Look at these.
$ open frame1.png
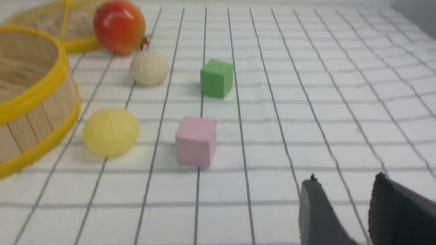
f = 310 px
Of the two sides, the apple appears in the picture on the left.
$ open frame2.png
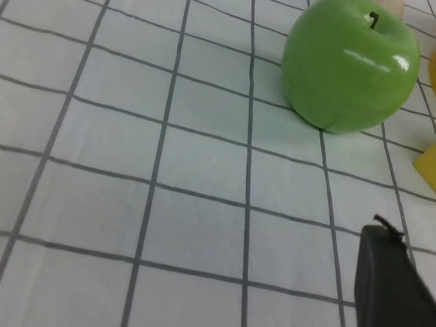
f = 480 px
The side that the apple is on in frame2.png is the right.
